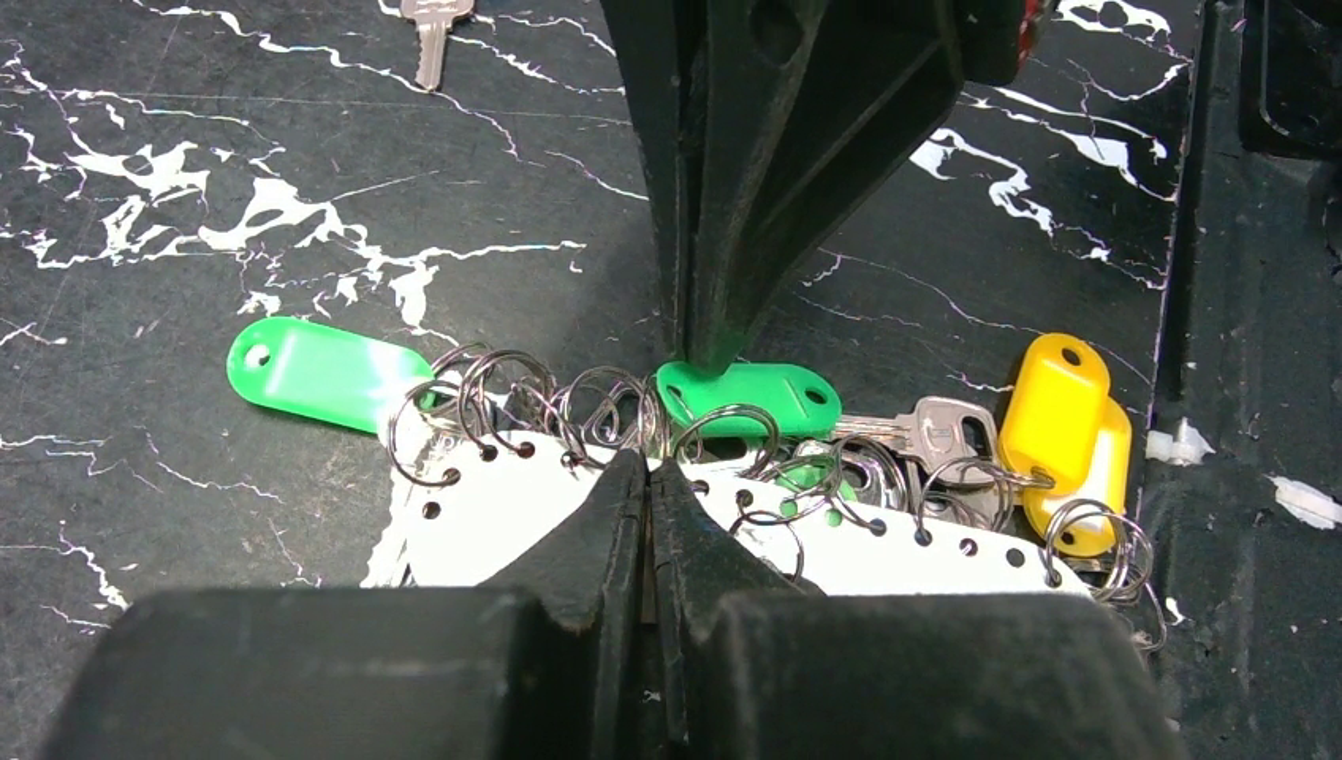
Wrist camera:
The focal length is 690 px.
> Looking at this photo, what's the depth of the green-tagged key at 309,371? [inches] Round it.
Its depth is about 6in.
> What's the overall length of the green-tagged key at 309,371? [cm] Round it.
close to 4cm
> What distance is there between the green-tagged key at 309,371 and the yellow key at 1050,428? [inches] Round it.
Best guess: 7in.
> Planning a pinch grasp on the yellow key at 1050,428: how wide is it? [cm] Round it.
Roughly 2cm.
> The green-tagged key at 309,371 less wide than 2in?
yes
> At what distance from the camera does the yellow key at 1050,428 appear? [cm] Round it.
I'd estimate 16cm.
